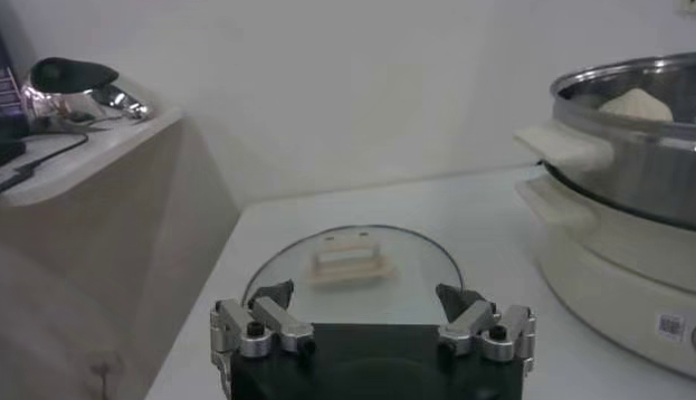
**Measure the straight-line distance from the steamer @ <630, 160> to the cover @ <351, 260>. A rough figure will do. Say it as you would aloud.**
Thirty centimetres.

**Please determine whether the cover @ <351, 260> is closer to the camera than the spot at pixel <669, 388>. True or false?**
False.

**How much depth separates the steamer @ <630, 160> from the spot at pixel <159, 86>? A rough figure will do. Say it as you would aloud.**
Thirty-eight centimetres.

